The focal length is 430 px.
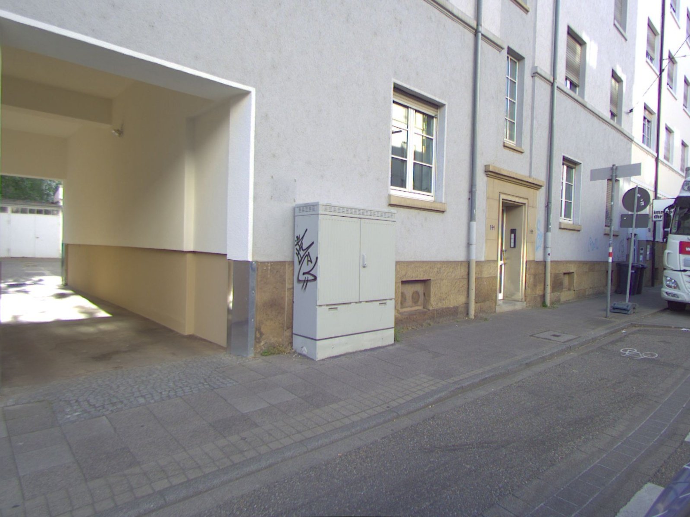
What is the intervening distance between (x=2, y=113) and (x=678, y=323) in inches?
444

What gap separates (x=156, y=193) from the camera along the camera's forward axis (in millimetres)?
7097

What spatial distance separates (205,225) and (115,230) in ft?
12.9

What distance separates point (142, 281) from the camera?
7.85 meters

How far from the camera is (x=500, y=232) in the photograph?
9093 millimetres

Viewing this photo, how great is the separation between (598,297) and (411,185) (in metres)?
8.30

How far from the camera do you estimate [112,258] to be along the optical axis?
9319 millimetres

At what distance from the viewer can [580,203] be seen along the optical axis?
12297 millimetres

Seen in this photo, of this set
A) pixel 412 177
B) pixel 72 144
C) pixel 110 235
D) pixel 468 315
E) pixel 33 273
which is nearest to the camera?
pixel 412 177

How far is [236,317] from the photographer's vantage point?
205 inches

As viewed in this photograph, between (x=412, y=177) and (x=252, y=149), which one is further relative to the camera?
(x=412, y=177)

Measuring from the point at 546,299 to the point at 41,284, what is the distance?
13.8m

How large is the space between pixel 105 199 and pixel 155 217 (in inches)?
124

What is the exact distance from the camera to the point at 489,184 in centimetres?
870

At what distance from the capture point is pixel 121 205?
8.59m

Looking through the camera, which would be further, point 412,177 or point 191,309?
point 412,177

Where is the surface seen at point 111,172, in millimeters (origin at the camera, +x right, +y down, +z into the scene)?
(-4924, -1744, 9114)

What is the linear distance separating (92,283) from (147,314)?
4.06 m

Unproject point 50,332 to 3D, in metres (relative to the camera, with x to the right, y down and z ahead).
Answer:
(-4.16, 1.01, 6.17)

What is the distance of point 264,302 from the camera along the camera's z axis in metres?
5.24

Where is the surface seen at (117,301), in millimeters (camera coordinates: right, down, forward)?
(-4711, 868, 9004)

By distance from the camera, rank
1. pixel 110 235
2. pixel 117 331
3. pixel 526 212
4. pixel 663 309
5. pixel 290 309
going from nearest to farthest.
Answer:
pixel 290 309 → pixel 117 331 → pixel 110 235 → pixel 526 212 → pixel 663 309

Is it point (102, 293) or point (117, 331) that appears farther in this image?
point (102, 293)
